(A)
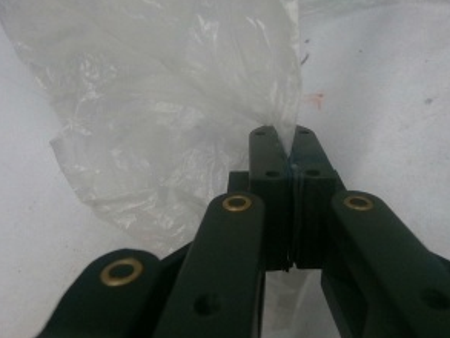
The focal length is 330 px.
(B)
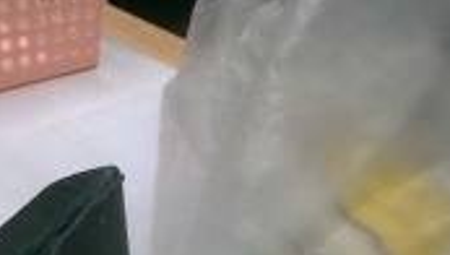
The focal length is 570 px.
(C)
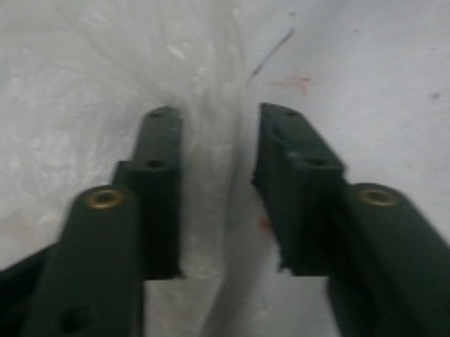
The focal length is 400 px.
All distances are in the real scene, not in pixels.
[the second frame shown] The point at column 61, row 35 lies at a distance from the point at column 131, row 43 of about 5.7 inches.
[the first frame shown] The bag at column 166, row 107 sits 4.8 inches from the camera.
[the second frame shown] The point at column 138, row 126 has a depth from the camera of 17.6 inches.
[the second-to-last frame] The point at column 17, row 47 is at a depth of 18.1 inches.
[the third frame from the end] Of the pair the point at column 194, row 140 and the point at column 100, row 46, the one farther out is the point at column 100, row 46.
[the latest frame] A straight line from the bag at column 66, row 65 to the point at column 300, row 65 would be 2.7 inches long.
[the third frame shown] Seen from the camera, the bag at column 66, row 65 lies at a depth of 4.5 inches.
